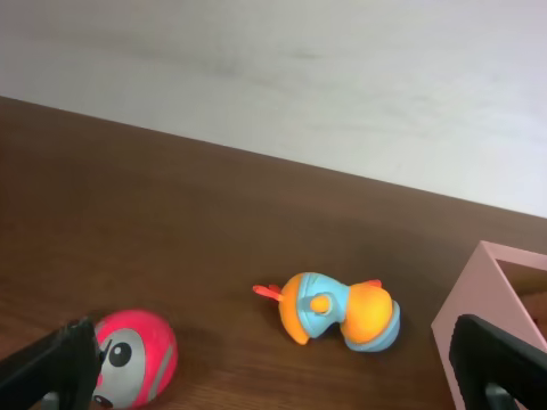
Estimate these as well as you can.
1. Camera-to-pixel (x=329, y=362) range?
around 0.293 metres
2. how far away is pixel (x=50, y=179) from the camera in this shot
around 0.455 metres
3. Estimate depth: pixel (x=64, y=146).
around 0.535 metres
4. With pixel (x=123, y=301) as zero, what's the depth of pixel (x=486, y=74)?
around 0.208 metres
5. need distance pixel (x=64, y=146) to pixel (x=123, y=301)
around 0.329 metres
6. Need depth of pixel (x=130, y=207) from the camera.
around 0.431 metres
